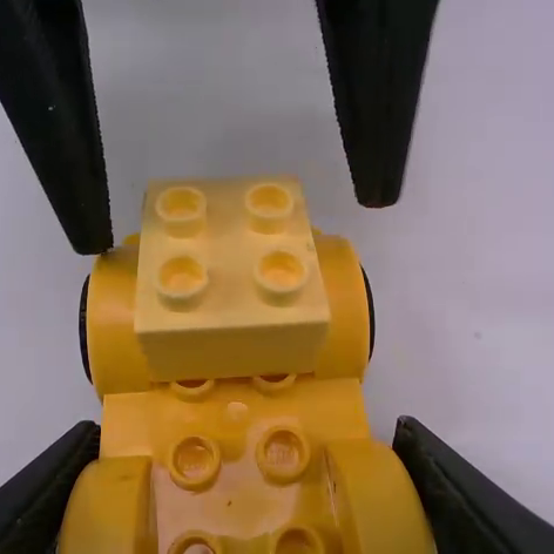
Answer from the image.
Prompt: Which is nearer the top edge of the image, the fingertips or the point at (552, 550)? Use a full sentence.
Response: The fingertips are nearer the top of the image than the point at (552, 550).

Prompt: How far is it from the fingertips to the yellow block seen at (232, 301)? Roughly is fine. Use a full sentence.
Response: The yellow block seen at (232, 301) sits 4 cm from the gripper's fingertips.

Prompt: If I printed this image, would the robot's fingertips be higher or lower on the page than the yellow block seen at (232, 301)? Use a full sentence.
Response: The robot's fingertips are lower in the image.

